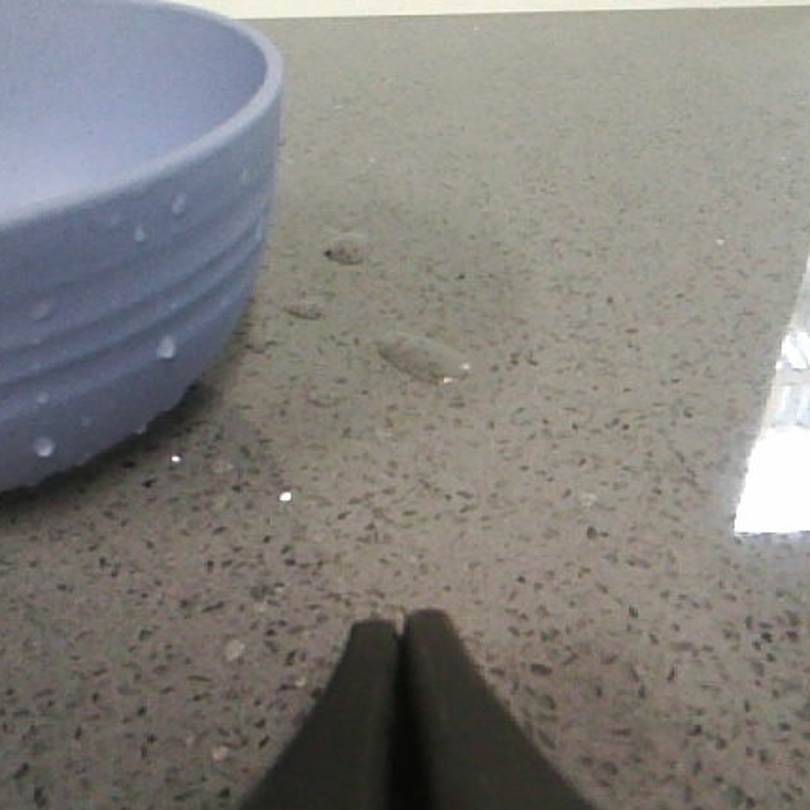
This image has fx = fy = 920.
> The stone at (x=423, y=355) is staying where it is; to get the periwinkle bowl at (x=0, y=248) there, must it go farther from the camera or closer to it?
Farther.
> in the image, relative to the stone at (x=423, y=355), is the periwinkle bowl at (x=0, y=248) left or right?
Left.
